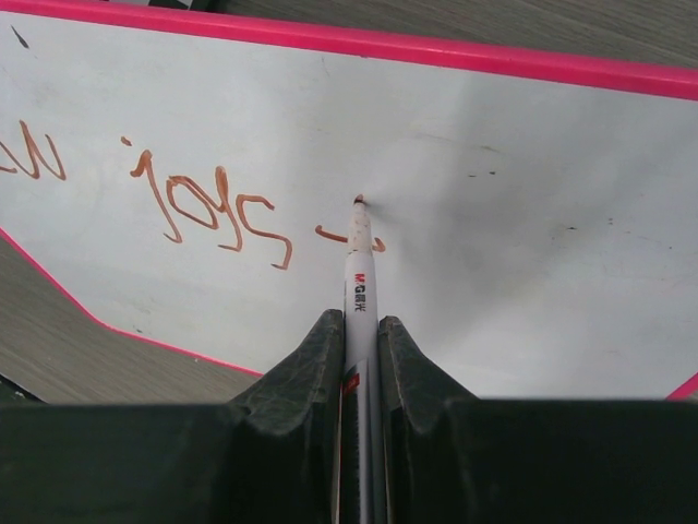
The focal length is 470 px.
What is the true 3D distance from point 181,385 to point 15,198? Report lengths in centimeters. Number only.
=> 23.0
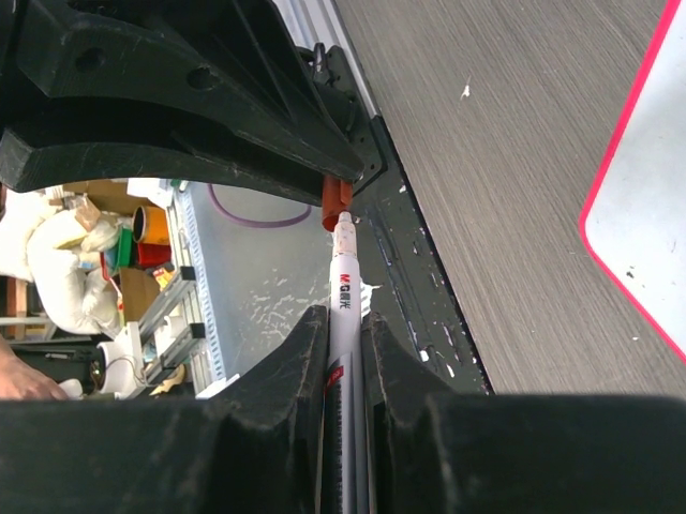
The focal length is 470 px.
What is the true 3D distance from point 55,318 to point 26,314? Report lengths in centimeters. Number only.
=> 53.0
